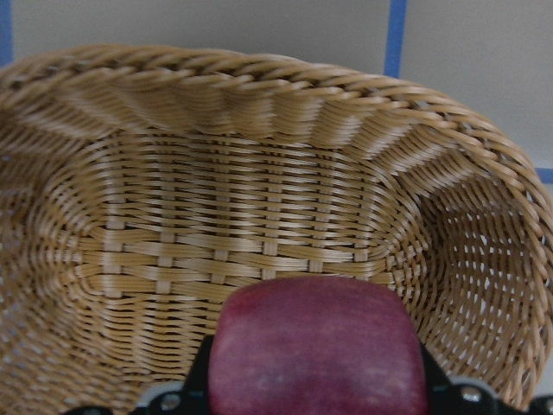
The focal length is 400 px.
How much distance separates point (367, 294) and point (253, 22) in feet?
0.590

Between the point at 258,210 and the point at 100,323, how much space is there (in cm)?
12.9

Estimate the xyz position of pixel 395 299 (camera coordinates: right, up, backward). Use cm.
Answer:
(4.0, -3.2, -13.9)

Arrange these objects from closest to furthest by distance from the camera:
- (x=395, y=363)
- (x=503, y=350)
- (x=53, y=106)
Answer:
(x=395, y=363) → (x=53, y=106) → (x=503, y=350)

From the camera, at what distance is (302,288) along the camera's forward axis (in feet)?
0.440

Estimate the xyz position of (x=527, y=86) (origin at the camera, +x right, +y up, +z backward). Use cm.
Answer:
(15.7, 7.7, -25.3)

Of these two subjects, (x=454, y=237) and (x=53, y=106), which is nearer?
(x=53, y=106)

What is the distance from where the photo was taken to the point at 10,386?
0.236 meters

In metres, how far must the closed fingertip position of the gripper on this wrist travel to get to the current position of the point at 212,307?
0.116

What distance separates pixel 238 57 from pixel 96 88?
7.0 cm

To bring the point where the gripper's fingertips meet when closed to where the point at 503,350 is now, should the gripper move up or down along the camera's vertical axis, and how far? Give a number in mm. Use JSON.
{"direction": "down", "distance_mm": 23}

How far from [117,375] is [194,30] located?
22.7 cm

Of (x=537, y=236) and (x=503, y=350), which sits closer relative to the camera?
(x=537, y=236)

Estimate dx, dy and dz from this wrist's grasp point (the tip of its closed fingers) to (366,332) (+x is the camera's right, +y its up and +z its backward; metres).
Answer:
(0.015, 0.019, 0.037)

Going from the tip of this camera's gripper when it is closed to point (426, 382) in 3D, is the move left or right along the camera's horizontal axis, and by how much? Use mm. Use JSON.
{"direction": "right", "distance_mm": 32}

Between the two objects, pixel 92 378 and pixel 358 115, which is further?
pixel 92 378

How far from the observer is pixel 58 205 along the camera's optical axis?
0.249m

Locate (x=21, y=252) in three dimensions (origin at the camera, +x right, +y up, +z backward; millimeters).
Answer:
(-163, -28, -253)

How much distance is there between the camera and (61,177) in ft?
0.803

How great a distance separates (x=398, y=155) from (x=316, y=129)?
0.050m

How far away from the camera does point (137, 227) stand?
0.254 metres

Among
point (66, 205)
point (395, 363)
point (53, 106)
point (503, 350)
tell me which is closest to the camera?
point (395, 363)

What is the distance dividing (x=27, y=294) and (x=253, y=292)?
19.6 cm

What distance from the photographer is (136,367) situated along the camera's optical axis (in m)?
0.271

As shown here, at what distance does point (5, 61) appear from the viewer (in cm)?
23.9

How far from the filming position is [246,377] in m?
0.119

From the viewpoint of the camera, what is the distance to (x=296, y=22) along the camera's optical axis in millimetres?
239
